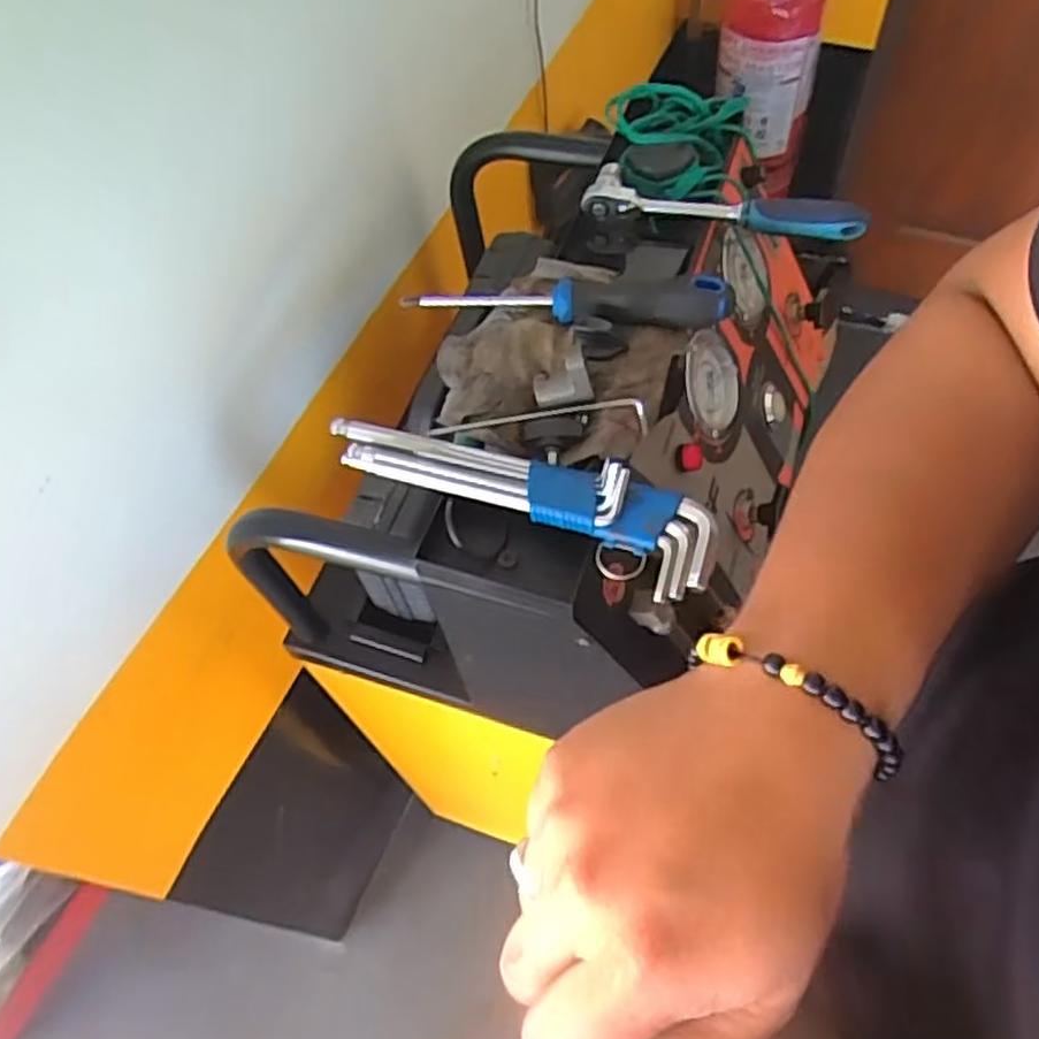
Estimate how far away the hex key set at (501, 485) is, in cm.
45.2
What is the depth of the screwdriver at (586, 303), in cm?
51.5
